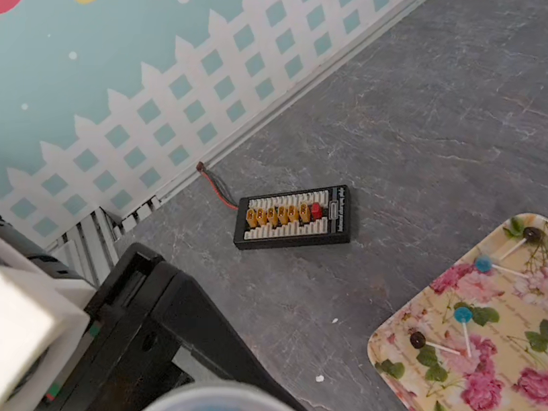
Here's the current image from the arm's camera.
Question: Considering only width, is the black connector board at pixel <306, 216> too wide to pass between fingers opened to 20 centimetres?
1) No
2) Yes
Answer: 1

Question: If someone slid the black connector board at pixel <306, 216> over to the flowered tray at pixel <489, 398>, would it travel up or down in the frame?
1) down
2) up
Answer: 1

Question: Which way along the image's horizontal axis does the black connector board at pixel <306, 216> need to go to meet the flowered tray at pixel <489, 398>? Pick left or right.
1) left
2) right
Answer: 2

